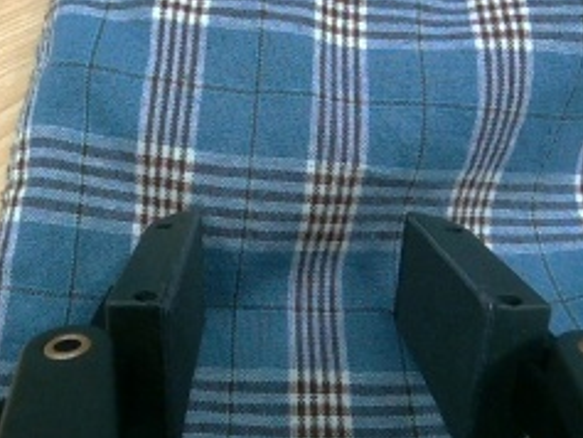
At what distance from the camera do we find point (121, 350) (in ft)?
0.222

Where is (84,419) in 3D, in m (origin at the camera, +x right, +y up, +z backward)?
(-0.021, -0.021, -0.053)

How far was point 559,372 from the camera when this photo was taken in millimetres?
66

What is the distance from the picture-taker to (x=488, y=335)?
0.234 ft

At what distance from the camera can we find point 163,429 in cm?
6.9

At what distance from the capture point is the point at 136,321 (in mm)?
67

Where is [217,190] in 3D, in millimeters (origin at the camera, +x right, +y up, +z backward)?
(-15, 6, -105)

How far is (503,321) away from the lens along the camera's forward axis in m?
0.071

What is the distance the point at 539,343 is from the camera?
0.236ft

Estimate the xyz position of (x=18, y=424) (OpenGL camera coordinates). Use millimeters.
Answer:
(-28, -21, -52)

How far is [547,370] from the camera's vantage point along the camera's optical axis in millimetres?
69

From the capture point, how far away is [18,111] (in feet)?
0.439
